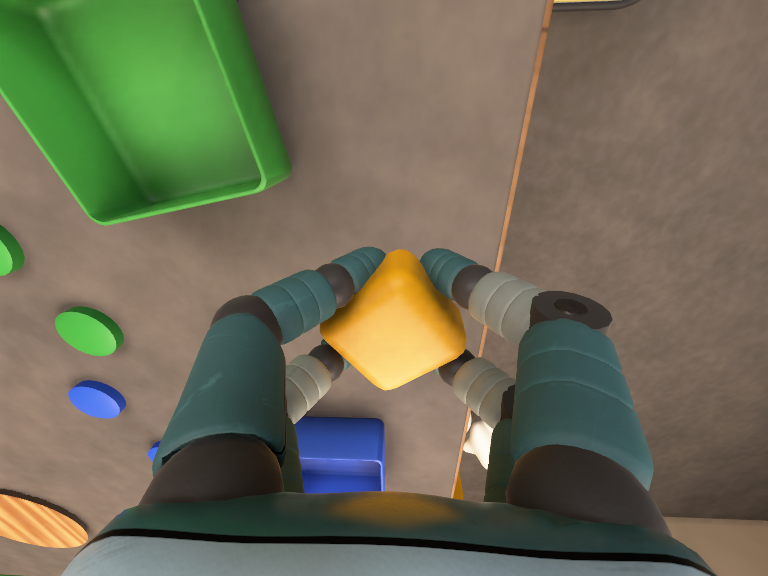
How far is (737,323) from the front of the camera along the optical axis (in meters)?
1.270

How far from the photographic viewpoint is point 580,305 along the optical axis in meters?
0.072

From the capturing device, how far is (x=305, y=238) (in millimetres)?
253

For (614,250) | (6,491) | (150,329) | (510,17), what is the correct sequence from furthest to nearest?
(614,250) > (6,491) > (150,329) > (510,17)

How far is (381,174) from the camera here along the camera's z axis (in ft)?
0.735

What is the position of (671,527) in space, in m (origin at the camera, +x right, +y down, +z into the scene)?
(2.055, 1.712, 2.059)

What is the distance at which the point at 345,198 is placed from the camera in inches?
9.22

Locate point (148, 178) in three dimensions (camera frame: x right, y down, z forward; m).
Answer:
(-0.188, -0.087, 0.230)

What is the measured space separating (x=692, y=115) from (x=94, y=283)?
4.898 feet

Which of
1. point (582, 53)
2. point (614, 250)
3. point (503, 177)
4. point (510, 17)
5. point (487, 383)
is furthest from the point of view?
point (614, 250)

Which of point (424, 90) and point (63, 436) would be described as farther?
point (63, 436)

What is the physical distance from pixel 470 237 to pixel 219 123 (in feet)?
0.691

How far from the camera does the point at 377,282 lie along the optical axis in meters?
0.097

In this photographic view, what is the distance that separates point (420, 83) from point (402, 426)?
1.205 feet

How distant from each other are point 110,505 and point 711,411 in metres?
2.497

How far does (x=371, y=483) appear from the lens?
0.417 metres

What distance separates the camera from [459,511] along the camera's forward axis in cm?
3.4

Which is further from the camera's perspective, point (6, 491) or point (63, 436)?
point (6, 491)

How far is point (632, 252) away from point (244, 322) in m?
1.469

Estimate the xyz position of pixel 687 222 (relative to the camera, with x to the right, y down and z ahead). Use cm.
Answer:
(112.0, -24.2, 106.3)

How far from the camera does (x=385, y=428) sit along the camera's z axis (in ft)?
1.247

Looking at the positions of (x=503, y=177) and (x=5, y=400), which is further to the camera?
(x=5, y=400)

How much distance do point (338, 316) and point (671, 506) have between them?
3218 millimetres
